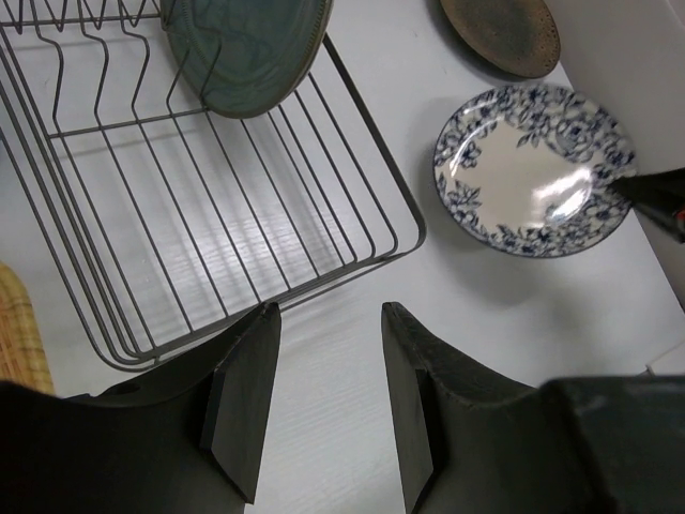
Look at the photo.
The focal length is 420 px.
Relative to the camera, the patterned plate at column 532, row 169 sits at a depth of 47.7 cm.
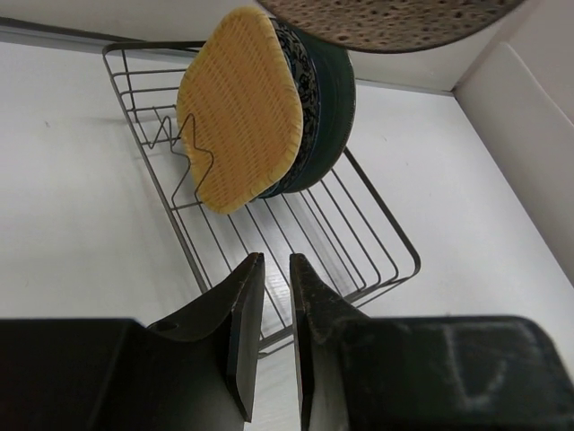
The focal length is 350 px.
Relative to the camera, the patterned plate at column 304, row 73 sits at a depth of 37.1 cm.
